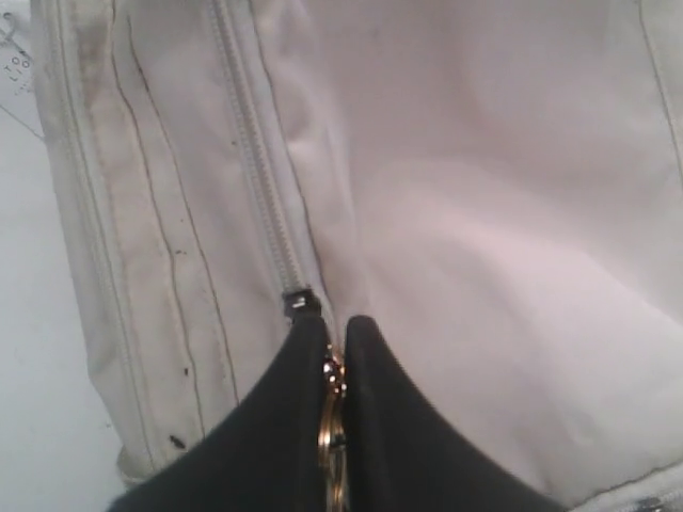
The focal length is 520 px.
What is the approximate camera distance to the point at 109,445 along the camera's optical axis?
29.9 cm

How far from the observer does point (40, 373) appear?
29.5 cm

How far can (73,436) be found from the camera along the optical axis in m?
0.29

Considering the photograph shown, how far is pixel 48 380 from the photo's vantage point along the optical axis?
0.968 feet

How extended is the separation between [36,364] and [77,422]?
0.130 ft

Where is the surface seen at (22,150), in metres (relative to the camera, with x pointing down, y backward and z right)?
(-0.045, -0.296, -0.177)

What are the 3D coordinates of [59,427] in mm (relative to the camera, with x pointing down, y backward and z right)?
(108, -294, -156)

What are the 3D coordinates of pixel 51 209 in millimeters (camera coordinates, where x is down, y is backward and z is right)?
(-13, -297, -162)

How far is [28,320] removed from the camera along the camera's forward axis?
0.966ft

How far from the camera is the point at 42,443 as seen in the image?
11.53 inches

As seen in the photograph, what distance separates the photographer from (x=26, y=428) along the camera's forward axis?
293 millimetres

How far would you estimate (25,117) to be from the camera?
296 millimetres

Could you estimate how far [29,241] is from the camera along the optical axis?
0.30m
